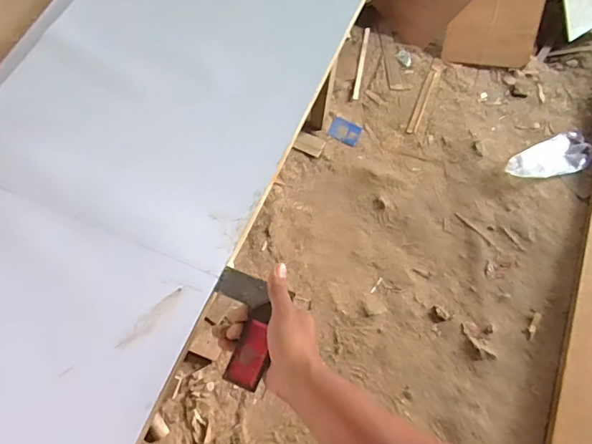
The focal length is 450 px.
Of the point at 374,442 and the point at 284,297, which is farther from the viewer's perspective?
the point at 284,297

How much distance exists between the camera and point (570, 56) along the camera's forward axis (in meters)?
2.00

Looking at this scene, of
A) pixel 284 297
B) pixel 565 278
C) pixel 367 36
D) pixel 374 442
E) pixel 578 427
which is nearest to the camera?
pixel 374 442

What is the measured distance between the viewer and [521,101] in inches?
73.38

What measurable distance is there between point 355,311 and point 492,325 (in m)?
0.44

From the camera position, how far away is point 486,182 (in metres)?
1.70

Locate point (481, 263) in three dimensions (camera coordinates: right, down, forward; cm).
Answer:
(63.8, 14.4, 155.9)

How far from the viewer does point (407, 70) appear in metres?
1.89

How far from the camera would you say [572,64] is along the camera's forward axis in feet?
6.50

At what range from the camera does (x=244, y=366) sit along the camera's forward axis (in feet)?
1.74

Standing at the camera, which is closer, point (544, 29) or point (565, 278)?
point (565, 278)

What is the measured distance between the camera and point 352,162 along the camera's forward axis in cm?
170.7

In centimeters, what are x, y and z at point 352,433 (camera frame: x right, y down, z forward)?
(5.5, 20.7, 44.1)

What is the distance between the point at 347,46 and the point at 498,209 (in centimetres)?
92.1

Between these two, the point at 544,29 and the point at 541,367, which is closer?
the point at 541,367

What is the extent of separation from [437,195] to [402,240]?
0.746 feet

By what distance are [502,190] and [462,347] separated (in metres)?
0.62

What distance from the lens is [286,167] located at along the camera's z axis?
1655mm

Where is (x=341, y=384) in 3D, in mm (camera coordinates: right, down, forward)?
(48, 170, 473)

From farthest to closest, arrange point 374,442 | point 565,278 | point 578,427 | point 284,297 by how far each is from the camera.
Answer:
1. point 565,278
2. point 578,427
3. point 284,297
4. point 374,442

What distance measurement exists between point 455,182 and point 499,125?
1.138ft

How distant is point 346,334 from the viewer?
1.47m

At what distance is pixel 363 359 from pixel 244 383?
1000 mm
